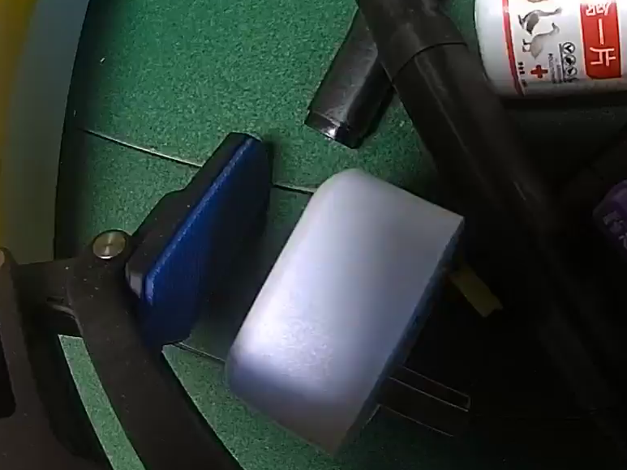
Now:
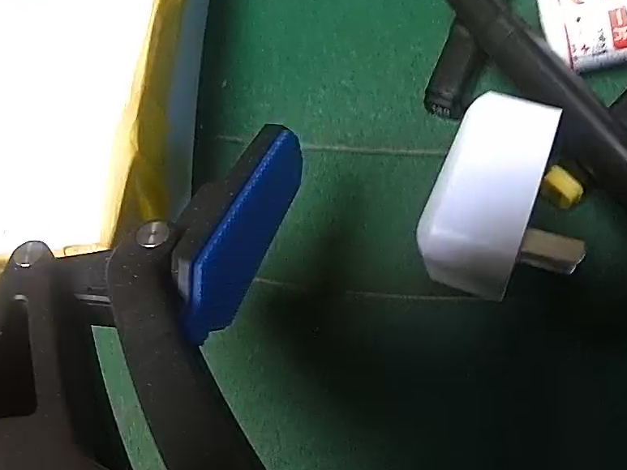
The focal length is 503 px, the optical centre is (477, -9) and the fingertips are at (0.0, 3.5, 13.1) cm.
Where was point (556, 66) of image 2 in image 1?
[475, 117]
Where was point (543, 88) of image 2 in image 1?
[450, 151]
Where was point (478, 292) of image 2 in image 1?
[314, 446]
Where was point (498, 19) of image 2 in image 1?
[404, 24]
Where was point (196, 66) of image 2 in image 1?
[73, 34]
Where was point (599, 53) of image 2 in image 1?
[564, 80]
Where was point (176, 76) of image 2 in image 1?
[25, 64]
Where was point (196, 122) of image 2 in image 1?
[67, 109]
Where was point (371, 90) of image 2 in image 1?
[255, 87]
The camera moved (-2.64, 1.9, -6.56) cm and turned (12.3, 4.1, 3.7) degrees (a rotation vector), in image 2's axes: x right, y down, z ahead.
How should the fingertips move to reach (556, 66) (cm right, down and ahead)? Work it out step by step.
In image 1: (475, 117)
Lens distortion: small
Corrected for the turn = (475, 117) rotated by (-12.3, -4.1, -3.7) degrees = (450, 242)
Disparity in y = 242 - 66 = 176 px
Pixels from centre = 242 - (-9) = 251 px
Depth = (focal length * move down - pixels from centre * move ahead) / disparity = (503 * 1.9 - 251 * (-6.56)) / 176 = (955.7 - (-1646.56)) / 176 = 2602.26 / 176 = 14.8 cm
Right of the camera = (x - centre x) * depth / focal length = (556 - 477) * 14.8 / 503 = 2.3 cm
Down from the camera = (y - centre y) * depth / focal length = (66 - (-9)) * 14.8 / 503 = 2.2 cm
Offset = (right, down, depth) - fingertips = (2.3, 2.2, 14.8) - (0.0, 3.5, 13.1) = (2.3, -1.3, 1.7) cm
If I closed now, would that point be between the fingertips? no
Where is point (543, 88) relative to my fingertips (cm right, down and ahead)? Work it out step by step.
In image 1: (450, 151)
Lens distortion: small
Corrected for the turn = (450, 151) rotated by (-12.3, -4.1, -3.7) degrees = (424, 285)
Disparity in y = 285 - 88 = 197 px
Pixels from centre = 285 - (-9) = 294 px
Depth = (focal length * move down - pixels from centre * move ahead) / disparity = (503 * 1.9 - 294 * (-6.56)) / 197 = (955.7 - (-1928.64)) / 197 = 2884.34 / 197 = 14.6 cm
Right of the camera = (x - centre x) * depth / focal length = (543 - 477) * 14.6 / 503 = 1.9 cm
Down from the camera = (y - centre y) * depth / focal length = (88 - (-9)) * 14.6 / 503 = 2.8 cm
Offset = (right, down, depth) - fingertips = (1.9, 2.8, 14.6) - (0.0, 3.5, 13.1) = (1.9, -0.7, 1.5) cm
If I closed now, would that point be between the fingertips? no
